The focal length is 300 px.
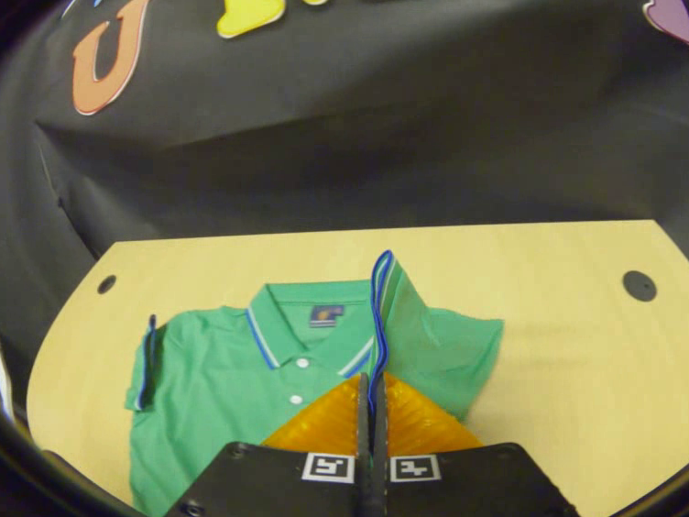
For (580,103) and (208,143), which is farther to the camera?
(208,143)

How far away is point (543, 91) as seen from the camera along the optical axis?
0.744ft

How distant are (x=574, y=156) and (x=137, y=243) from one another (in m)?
0.818

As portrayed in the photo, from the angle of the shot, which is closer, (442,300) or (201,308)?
(442,300)

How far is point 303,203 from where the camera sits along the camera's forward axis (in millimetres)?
447

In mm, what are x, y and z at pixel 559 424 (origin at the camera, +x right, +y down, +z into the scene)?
(172, 163, 156)

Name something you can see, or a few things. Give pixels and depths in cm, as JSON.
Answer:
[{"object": "green shirt", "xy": [217, 387], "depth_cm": 24.2}, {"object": "sleeve", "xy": [391, 296], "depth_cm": 18.3}, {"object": "table", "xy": [574, 349], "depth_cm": 20.6}]

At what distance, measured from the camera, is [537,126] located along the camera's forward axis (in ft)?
0.871

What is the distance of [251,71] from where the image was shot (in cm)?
29.5

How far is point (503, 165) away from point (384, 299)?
0.280 m

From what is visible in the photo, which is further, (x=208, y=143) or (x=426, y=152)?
(x=208, y=143)

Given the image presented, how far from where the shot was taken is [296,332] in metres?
0.288

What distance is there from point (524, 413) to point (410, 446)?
0.179 m

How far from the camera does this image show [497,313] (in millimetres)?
265

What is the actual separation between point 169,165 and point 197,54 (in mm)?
234

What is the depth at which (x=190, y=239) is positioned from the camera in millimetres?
496

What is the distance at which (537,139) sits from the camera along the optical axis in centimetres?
27.8

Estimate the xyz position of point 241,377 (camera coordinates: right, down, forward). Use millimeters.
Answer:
(-101, 129, 250)
